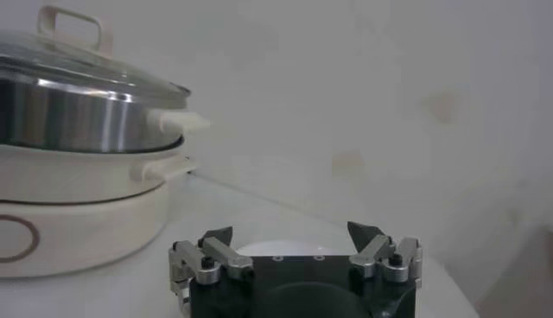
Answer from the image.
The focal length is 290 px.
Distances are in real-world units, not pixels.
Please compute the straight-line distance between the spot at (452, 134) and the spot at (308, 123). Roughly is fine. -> approx. 0.29 m
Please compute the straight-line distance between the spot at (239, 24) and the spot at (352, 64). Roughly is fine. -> approx. 0.26 m
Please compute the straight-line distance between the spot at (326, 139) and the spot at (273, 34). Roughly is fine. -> approx. 0.25 m
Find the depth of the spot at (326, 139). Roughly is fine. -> approx. 0.62 m
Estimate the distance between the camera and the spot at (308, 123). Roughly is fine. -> approx. 0.62 m
